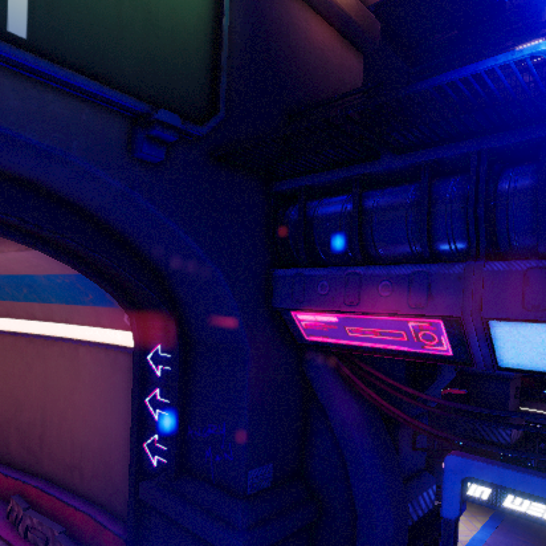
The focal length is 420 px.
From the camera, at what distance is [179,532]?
36.2 feet

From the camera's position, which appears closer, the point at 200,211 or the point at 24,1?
the point at 24,1

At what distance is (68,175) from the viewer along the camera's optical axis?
8254 millimetres

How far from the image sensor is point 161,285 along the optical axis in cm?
1157

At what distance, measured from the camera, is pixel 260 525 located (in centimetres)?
984

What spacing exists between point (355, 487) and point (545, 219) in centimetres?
755

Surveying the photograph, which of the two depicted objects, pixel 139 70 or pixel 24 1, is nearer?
pixel 24 1

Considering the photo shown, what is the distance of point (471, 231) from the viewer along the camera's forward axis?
786 cm

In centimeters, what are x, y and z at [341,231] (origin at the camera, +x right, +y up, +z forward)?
(155, 89, 989)

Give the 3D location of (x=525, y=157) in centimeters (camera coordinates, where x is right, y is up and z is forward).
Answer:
(466, 208, 824)

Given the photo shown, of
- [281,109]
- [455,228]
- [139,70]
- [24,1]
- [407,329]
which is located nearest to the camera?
[24,1]

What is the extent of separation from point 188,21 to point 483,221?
6586 millimetres

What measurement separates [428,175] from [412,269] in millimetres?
1806

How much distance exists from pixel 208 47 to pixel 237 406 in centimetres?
802

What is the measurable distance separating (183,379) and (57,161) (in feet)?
22.2

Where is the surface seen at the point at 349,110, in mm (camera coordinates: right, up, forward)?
(1182, 2487, 6991)

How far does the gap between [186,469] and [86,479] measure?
719 centimetres

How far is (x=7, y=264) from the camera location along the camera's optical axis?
15828 mm

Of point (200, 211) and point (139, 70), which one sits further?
point (200, 211)

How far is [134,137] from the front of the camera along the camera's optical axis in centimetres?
821

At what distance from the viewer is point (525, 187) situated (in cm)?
751

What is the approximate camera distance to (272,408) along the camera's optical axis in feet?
36.1

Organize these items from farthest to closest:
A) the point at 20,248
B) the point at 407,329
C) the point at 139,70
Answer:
1. the point at 20,248
2. the point at 407,329
3. the point at 139,70
